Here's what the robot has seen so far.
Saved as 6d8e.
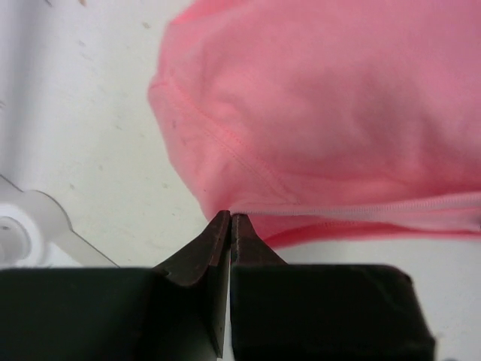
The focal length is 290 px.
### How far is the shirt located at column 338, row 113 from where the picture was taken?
Approximately 15.5 cm.

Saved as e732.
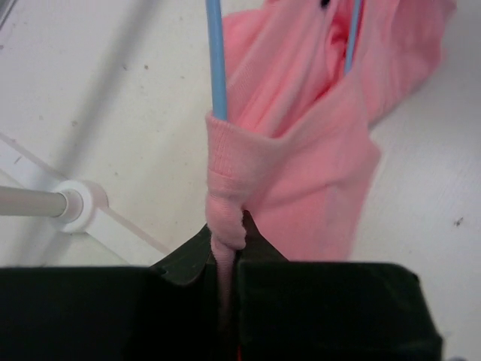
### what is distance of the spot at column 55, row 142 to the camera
34.5 cm, roughly.

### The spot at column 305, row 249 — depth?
Estimated at 26.5 cm.

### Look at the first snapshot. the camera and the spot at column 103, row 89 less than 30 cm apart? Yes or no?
yes

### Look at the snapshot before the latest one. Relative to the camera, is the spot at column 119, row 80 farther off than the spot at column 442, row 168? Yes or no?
yes

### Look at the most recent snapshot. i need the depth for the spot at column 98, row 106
Estimated at 34.1 cm.

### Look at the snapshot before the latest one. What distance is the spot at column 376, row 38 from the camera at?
Close to 14.3 cm.

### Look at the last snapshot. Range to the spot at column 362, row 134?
Maybe 27.7 cm.

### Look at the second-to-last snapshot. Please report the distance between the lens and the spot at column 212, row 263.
Somewhere near 8.1 cm.

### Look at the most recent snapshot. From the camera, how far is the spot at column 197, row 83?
It's roughly 32.6 cm from the lens.

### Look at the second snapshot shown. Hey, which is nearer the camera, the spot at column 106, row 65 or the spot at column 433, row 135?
The spot at column 433, row 135 is nearer.

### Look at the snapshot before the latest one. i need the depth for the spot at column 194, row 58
It's about 16.5 cm away.

